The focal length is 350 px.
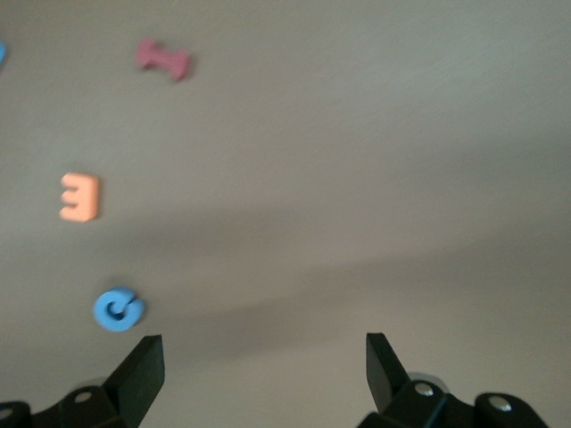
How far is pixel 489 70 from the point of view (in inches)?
8.84

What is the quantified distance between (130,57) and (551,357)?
37.3 centimetres

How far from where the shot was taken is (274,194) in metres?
0.24

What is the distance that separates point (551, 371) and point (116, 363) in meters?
0.34

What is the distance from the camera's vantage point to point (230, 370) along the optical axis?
26.9 centimetres

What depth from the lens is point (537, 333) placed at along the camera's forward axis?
256 mm

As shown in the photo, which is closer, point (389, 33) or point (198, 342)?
point (389, 33)

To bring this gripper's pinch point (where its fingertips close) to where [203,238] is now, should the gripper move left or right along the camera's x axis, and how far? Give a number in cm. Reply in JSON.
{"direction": "left", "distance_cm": 5.0}

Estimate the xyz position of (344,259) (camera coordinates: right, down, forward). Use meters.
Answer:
(0.041, 0.032, 0.250)

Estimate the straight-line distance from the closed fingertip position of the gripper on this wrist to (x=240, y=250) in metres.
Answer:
0.10

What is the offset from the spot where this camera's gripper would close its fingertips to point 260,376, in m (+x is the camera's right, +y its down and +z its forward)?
(-0.010, 0.067, 0.105)

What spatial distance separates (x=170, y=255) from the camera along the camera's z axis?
9.94 inches

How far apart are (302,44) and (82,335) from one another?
0.887ft

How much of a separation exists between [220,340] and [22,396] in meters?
0.17

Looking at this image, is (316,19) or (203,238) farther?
(203,238)

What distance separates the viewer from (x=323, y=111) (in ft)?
0.76

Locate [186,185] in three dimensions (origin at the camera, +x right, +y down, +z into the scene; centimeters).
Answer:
(-7.1, -2.1, 24.3)

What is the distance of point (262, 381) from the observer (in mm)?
270

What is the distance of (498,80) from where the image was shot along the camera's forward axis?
0.740 feet

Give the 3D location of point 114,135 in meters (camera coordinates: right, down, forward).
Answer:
(-0.120, -0.056, 0.237)

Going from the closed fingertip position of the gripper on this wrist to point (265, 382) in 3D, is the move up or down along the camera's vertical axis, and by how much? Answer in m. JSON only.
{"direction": "down", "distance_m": 0.071}

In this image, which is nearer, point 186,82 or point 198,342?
point 186,82

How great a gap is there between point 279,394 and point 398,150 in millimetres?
207

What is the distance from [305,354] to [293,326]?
0.03 meters

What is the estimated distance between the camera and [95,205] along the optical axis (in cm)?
24.5
